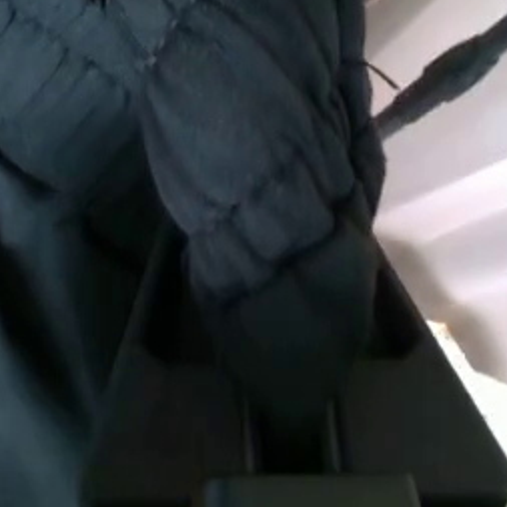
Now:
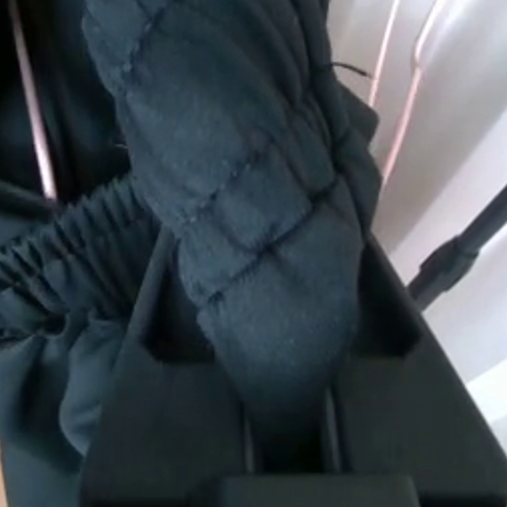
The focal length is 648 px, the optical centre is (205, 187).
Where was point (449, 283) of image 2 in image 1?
[460, 88]
